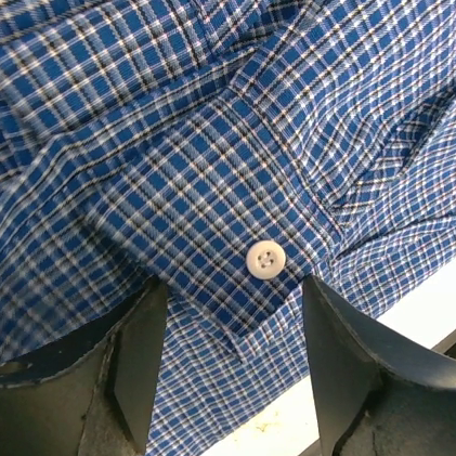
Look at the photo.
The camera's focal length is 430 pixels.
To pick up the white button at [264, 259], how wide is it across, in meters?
My estimate is 0.013 meters.
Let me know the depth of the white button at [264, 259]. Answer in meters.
It's about 0.133 meters away.
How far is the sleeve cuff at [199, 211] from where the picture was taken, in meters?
Estimated at 0.121 meters.
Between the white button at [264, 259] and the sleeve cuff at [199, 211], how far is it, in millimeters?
Approximately 27 millimeters.
